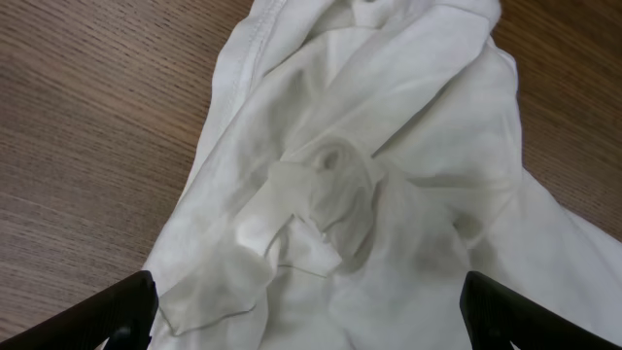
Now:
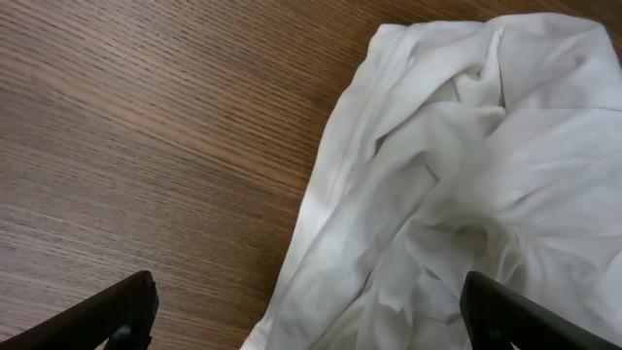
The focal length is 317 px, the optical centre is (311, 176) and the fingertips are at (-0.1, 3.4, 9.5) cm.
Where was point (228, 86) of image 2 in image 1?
[208, 75]
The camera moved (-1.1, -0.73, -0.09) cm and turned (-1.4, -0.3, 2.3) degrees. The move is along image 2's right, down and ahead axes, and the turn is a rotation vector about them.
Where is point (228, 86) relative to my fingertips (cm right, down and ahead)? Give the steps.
Match in image 1: (208, 75)
Lens distortion: small
With the camera's turn undone = (208, 75) rotated by (1.4, 0.3, -2.3) degrees = (205, 71)
Parallax in x = 205 − 228 = -23 px
Pixels from centre = 205 − 311 = -106 px
Depth = (focal length × move right − pixels from centre × move ahead) ÷ parallax = (317 × (-1.1) − (-106) × (-0.09)) ÷ (-23) = (-348.7 − 9.54) ÷ (-23) = -358.24 ÷ (-23) = 15.6 cm
Right of the camera = (x − centre x) × depth ÷ focal length = (228 − 311) × 15.6 ÷ 317 = -4.1 cm
Down from the camera = (y − centre y) × depth ÷ focal length = (86 − 176) × 15.6 ÷ 317 = -4.4 cm
From the fingertips = (right, down, depth) − fingertips = (-4.1, -4.4, 15.6) − (-0.1, 3.4, 9.5) = (-4.0, -7.8, 6.1) cm
Between the fingers? no
